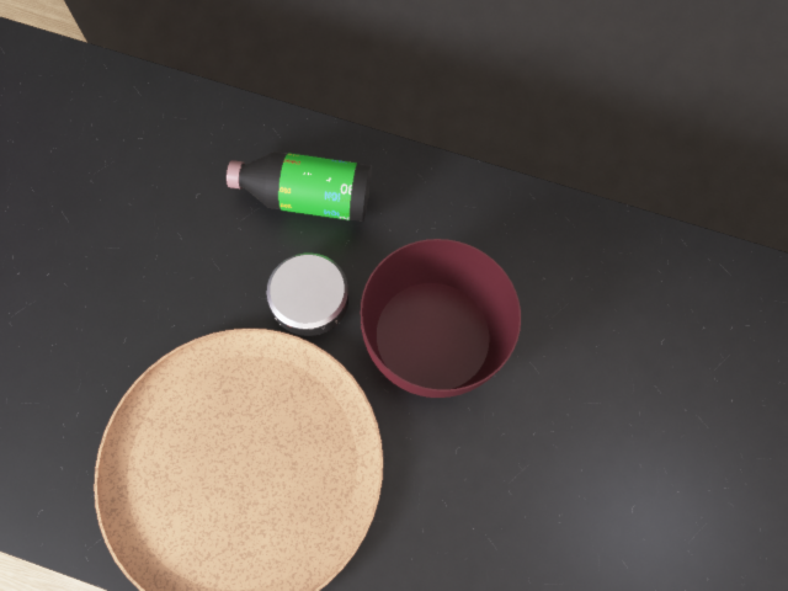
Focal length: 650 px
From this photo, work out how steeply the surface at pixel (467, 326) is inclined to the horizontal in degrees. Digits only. 0
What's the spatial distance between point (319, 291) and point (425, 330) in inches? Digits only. 4.7
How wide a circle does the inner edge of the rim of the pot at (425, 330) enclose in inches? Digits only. 6.0
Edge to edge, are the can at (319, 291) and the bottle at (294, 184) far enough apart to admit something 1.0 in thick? Yes.
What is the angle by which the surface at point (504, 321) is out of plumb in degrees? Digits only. 13
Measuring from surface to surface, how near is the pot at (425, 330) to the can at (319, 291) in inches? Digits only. 1.0
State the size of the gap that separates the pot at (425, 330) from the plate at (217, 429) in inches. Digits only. 1.1
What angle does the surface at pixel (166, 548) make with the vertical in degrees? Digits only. 90
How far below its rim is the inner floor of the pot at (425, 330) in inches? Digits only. 3.0
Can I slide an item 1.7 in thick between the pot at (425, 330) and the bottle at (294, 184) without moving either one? Yes.
